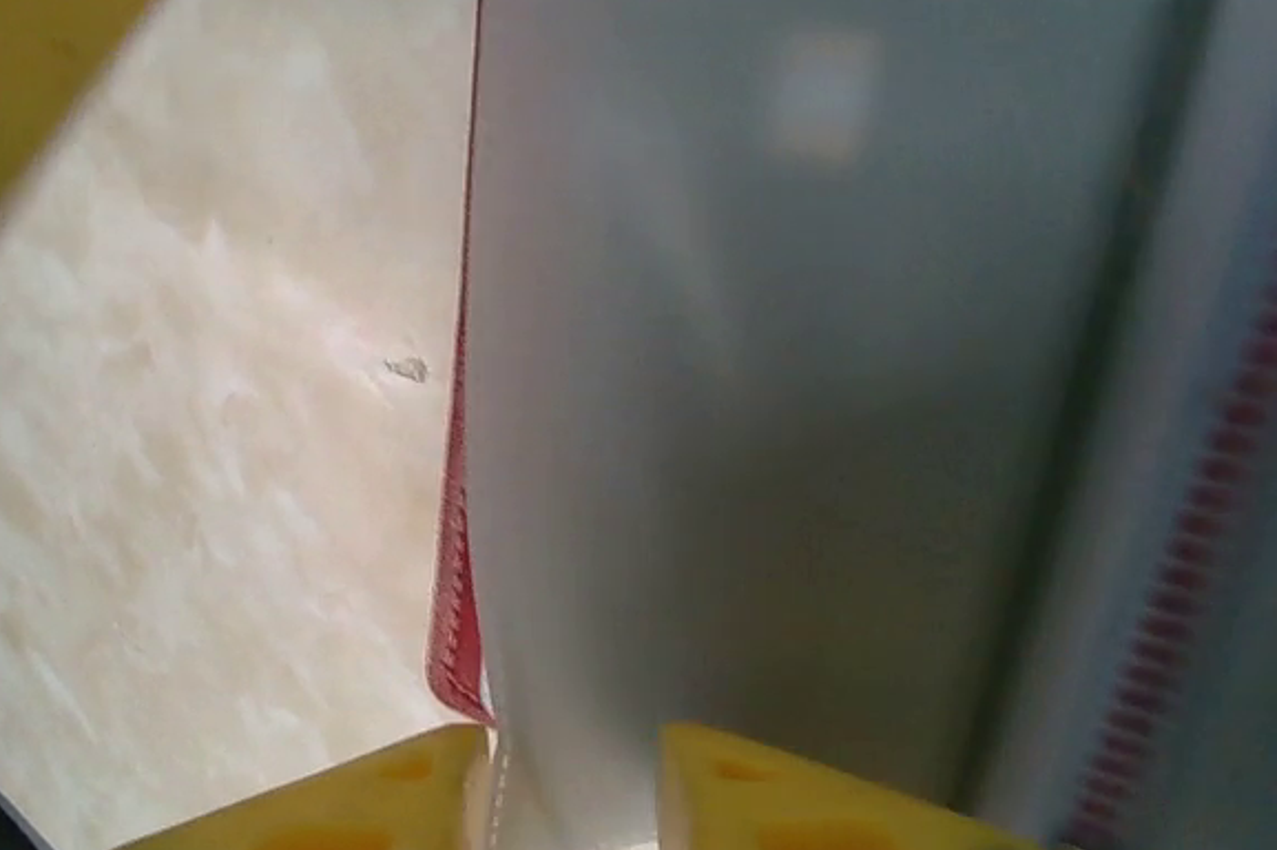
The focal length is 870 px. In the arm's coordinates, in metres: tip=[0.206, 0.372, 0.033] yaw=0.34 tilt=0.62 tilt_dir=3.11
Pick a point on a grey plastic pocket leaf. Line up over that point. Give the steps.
Grey plastic pocket leaf: at (813, 339)
Where the gripper would land: (652, 694)
Gap right in the picture ≈ 0.017 m
Gap up in the picture ≈ 0.045 m
Picture right, in the arm's axes = (cos(yaw), sin(yaw)) = (cos(0.34), sin(0.34)) = (0.943, 0.333)
Picture up, in the arm's axes = (-sin(yaw), cos(yaw)) = (-0.333, 0.943)
Move = gap right × picture right + gap up × picture up = 0.017 × (0.943, 0.333) + 0.045 × (-0.333, 0.943) = (0.001, 0.048) m
Target = tip + move = (0.206, 0.372) + (0.001, 0.048) = (0.207, 0.420) m
Distance to move = √(0.001² + 0.048²) = 0.048 m
Lined up already (within 0.02 m)? 0.048 ≥ 0.02, so no
